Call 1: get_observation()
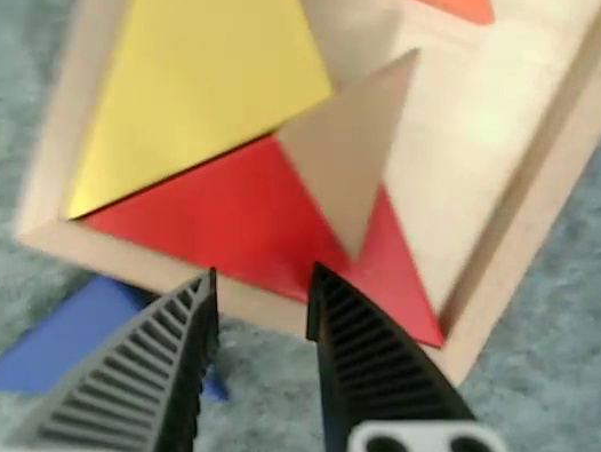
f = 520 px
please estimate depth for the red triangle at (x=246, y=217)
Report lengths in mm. Roughly 116 mm
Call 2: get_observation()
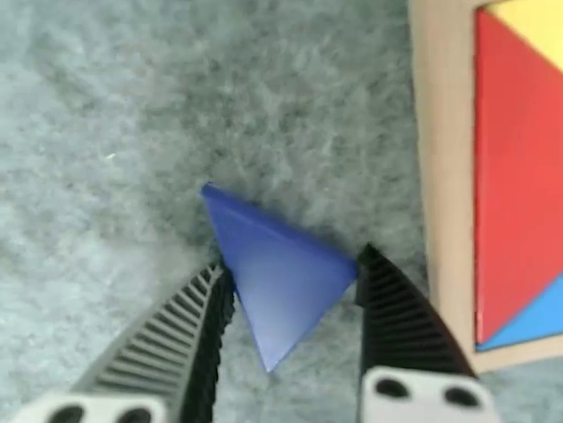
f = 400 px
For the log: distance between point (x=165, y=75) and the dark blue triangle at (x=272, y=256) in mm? Roughly 50 mm
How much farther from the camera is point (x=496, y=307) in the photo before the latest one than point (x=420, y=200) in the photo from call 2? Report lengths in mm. 27 mm
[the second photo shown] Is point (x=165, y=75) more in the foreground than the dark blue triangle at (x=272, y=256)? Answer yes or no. Yes
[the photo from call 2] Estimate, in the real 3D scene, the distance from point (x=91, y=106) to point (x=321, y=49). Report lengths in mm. Roughly 49 mm
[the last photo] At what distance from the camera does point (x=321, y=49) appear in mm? Roughly 79 mm
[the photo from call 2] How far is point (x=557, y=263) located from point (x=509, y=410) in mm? Roughly 73 mm
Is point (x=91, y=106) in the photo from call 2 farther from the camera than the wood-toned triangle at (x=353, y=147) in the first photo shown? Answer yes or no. No
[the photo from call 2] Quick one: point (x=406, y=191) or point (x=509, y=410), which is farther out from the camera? Point (x=509, y=410)
